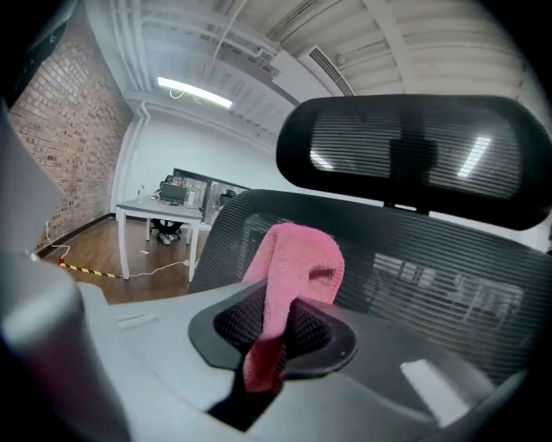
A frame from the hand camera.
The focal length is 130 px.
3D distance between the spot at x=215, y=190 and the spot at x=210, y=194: 0.17m.
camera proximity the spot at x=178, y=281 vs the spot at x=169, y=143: The spot at x=178, y=281.
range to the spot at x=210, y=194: 3.03m.
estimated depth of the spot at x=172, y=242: 1.87m.
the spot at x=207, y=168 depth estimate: 2.77m.
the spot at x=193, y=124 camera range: 2.30m.
